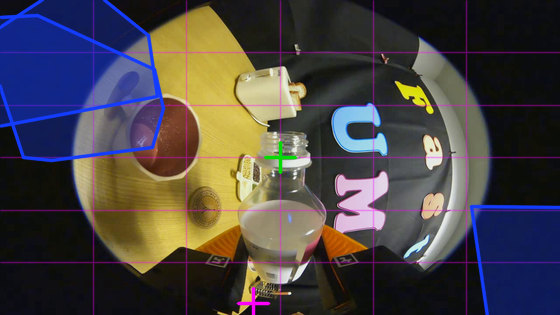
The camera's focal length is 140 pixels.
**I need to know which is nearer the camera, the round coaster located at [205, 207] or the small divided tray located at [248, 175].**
the round coaster

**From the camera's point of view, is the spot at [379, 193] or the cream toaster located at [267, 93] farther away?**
the spot at [379, 193]

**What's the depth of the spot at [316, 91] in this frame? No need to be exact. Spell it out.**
seven hundred six millimetres

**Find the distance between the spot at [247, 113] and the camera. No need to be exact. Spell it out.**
four hundred seventy-three millimetres

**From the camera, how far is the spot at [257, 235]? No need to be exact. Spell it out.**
eighty millimetres

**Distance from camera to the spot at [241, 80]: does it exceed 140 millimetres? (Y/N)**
Y

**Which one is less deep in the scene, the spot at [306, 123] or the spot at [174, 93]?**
the spot at [174, 93]

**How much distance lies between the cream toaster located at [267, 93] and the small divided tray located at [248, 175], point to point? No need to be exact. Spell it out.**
two hundred sixty-three millimetres

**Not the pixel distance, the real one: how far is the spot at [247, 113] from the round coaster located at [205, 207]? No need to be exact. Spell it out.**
three hundred eighty-six millimetres

